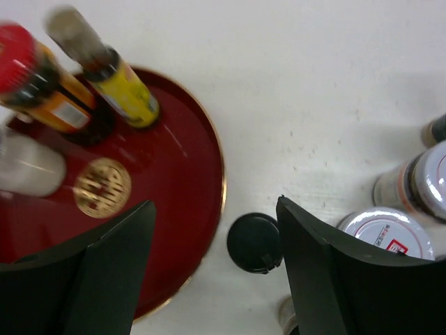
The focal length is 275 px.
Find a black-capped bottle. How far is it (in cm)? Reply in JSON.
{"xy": [254, 242], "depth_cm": 18.6}
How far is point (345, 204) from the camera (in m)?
0.285
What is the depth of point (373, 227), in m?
0.188
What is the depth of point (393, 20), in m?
0.332
